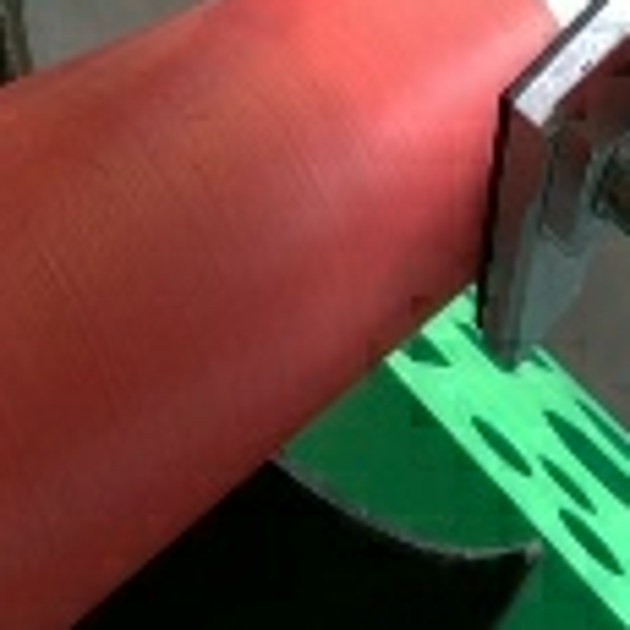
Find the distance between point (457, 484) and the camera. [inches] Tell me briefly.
Point (457, 484) is at a depth of 8.7 in.
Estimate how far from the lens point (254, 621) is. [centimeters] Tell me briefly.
Point (254, 621) has a depth from the camera of 11.7 cm.
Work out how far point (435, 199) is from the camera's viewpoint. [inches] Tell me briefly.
The camera is separated from point (435, 199) by 4.3 in.
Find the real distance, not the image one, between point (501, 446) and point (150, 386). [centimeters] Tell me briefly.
The vector from point (501, 446) to point (150, 386) has a length of 18.4 cm.
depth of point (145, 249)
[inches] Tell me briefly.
The estimated depth of point (145, 249) from the camera is 3.6 in.
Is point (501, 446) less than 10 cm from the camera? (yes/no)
no
